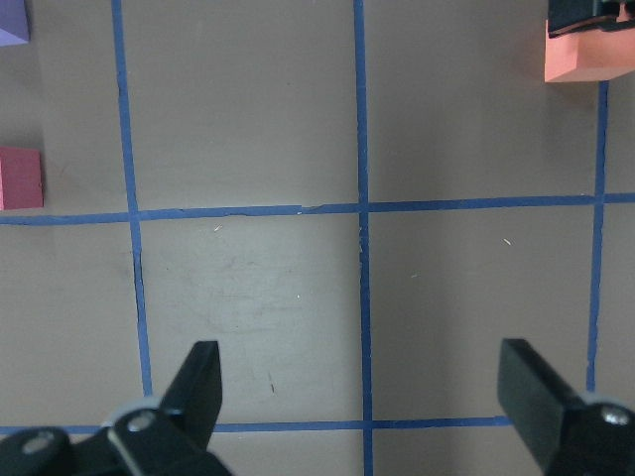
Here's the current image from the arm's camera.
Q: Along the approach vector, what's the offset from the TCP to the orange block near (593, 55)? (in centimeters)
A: Roughly 27.8 cm.
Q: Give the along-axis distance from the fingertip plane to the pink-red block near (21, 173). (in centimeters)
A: Roughly 30.3 cm.
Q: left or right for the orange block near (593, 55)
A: Right.
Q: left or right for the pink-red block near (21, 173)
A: Left.
